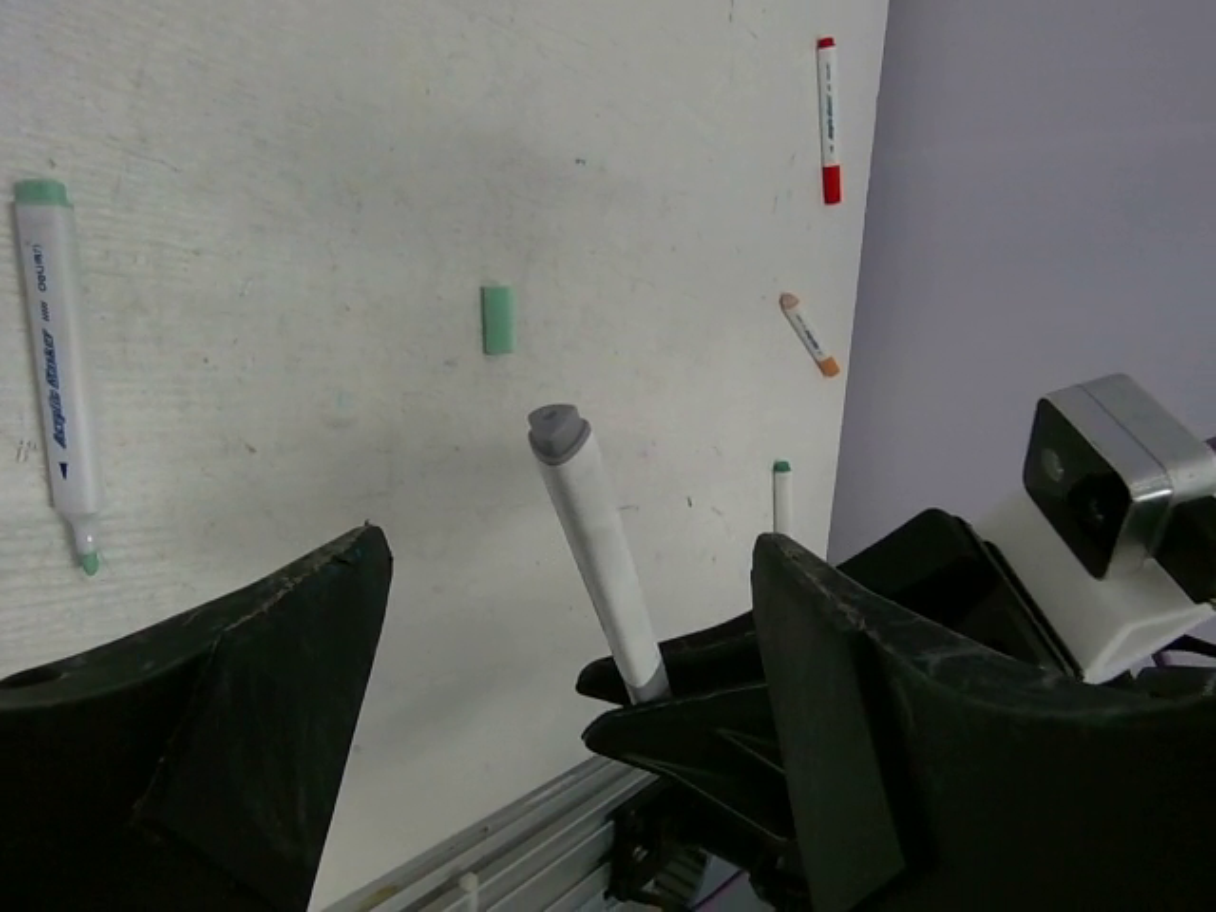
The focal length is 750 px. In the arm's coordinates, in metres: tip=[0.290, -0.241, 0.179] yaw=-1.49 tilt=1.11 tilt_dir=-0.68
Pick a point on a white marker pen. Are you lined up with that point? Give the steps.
White marker pen: at (44, 209)
Where the gripper would land if lowered straight down: (182, 462)
Offset right in the picture ≈ -0.034 m
Offset up in the picture ≈ 0.075 m
Picture right, in the arm's axes = (cos(yaw), sin(yaw)) = (cos(-1.49), sin(-1.49)) = (0.081, -0.997)
Picture up, in the arm's axes = (-sin(yaw), cos(yaw)) = (0.997, 0.081)
Move = offset right × picture right + offset up × picture up = -0.034 × (0.081, -0.997) + 0.075 × (0.997, 0.081) = (0.072, 0.040) m
Goal = tip + move = (0.290, -0.241) + (0.072, 0.040) = (0.362, -0.201) m
Length of the move = √(0.072² + 0.040²) = 0.082 m
Lined up (within 0.02 m)? 0.082 ≥ 0.02, so no
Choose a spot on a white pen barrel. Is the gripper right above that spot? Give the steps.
White pen barrel: at (572, 466)
Where the gripper would land if lowered straight down: (182, 462)
Offset right in the picture ≈ 0.000 m
Offset up in the picture ≈ 0.016 m
Picture right, in the arm's axes = (cos(yaw), sin(yaw)) = (cos(-1.49), sin(-1.49)) = (0.081, -0.997)
Picture up, in the arm's axes = (-sin(yaw), cos(yaw)) = (0.997, 0.081)
Move = offset right × picture right + offset up × picture up = 0.000 × (0.081, -0.997) + 0.016 × (0.997, 0.081) = (0.016, 0.001) m
Goal = tip + move = (0.290, -0.241) + (0.016, 0.001) = (0.306, -0.240) m
Length of the move = √(0.016² + 0.001²) = 0.016 m
Lined up (within 0.02 m)? 0.016 < 0.02, so yes
